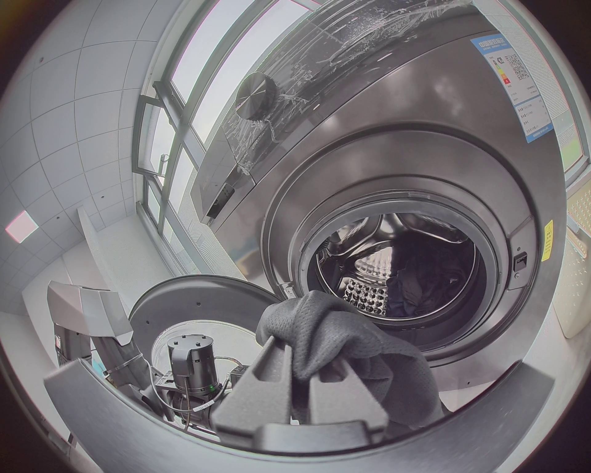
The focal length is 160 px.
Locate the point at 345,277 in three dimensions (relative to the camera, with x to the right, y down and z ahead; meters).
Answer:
(0.185, 0.152, 0.566)

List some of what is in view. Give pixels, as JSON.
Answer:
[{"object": "cloth", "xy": [333, 332]}]

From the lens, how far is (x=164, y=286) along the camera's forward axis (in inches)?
9.69

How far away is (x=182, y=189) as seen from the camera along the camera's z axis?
1774 millimetres

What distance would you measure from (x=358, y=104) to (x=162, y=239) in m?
4.17

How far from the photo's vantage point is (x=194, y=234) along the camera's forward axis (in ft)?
7.11

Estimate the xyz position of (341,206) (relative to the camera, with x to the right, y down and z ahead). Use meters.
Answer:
(0.054, -0.035, 0.185)

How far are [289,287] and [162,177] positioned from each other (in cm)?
276.1

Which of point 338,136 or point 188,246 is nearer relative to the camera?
point 338,136

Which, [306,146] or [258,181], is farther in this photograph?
[258,181]

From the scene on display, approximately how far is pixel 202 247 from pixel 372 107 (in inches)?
101.22

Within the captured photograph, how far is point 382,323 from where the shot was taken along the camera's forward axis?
316 mm

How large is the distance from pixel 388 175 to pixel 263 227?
0.639 ft

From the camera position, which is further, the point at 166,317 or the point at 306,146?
the point at 166,317

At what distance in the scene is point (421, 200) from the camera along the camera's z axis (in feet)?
0.44

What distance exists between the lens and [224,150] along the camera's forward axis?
0.22 m

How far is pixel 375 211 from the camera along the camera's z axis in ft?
0.54

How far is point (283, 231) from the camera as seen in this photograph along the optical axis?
0.25 meters
